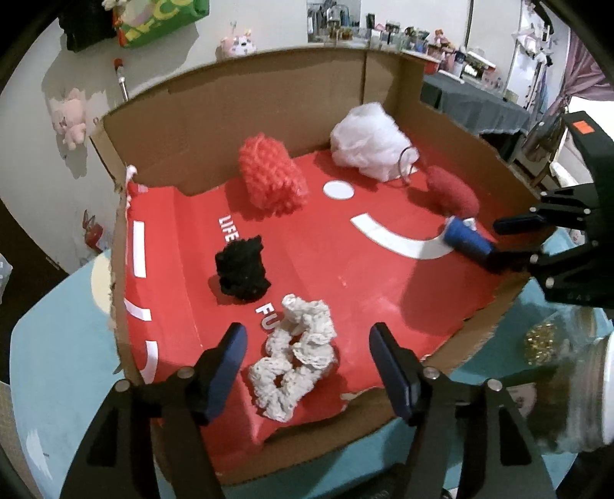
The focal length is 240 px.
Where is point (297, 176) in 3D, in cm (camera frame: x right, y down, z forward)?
(-0.9, -7.7, 19.2)

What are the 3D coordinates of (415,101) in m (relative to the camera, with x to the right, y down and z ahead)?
(0.143, -0.219, 0.231)

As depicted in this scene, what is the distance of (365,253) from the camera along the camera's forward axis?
192mm

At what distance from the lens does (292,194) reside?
0.197 meters

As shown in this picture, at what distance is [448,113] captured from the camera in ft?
1.772

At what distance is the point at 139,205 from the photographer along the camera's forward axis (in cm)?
17.5

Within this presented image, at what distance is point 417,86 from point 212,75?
0.804 feet

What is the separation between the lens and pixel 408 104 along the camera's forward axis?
0.799 feet

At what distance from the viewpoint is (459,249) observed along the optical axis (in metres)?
0.192

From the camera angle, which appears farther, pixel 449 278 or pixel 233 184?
pixel 233 184

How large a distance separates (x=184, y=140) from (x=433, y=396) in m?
0.261

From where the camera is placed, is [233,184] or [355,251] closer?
[355,251]

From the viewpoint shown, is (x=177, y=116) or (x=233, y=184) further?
(x=233, y=184)

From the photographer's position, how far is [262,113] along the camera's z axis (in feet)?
0.660

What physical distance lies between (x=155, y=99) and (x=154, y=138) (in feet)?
0.131

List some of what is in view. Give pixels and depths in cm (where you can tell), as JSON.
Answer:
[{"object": "light blue tablecloth", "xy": [58, 346]}, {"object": "white mesh pouf", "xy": [370, 140]}, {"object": "coral foam net", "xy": [271, 175]}, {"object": "white crocheted scrunchie", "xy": [296, 357], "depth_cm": 13.6}, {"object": "cardboard box", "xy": [238, 100], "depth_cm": 17.8}]

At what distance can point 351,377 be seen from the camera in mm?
138

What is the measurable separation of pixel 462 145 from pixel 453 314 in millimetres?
198
